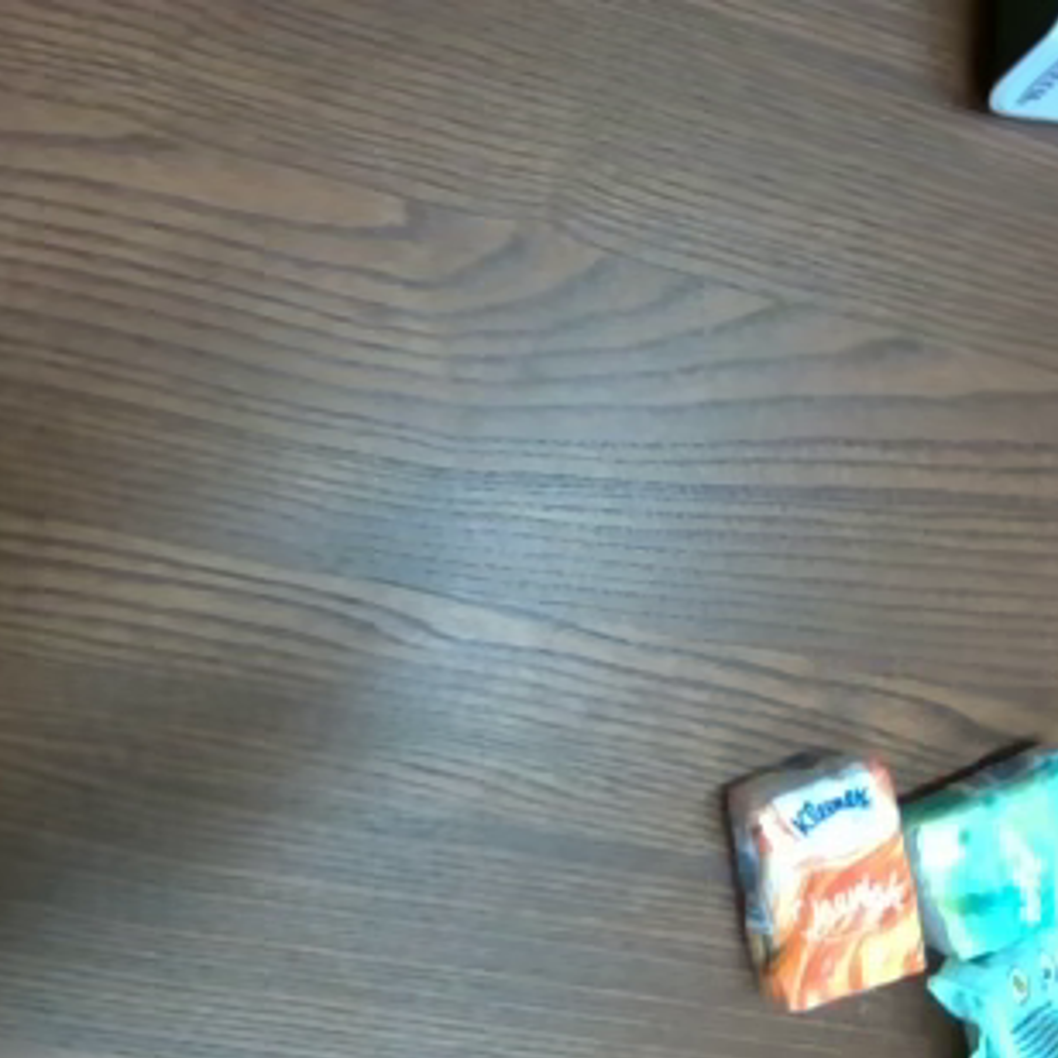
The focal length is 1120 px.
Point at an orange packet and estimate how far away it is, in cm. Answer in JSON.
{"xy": [822, 870], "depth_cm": 36.1}
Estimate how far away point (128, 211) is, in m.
0.34
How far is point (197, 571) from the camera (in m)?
0.35
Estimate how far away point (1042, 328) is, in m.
0.41
